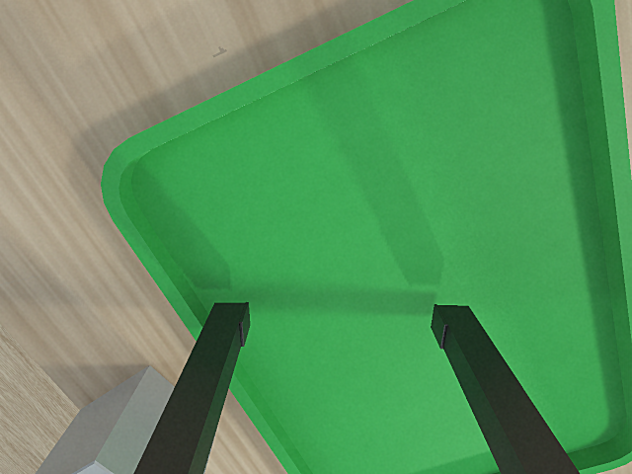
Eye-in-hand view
Does the camera see the tray seen at 404,224 at a greater distance than pixel 551,384?
1: Yes
2: No
Answer: 2: No
How much distance separates the camera from pixel 243,422?
1: 12.3 centimeters
2: 19.4 centimeters
Answer: 2: 19.4 centimeters
Guess how far the cube seen at 112,429 is from the lens.
1: 7.1 centimeters
2: 14.6 centimeters
Answer: 2: 14.6 centimeters
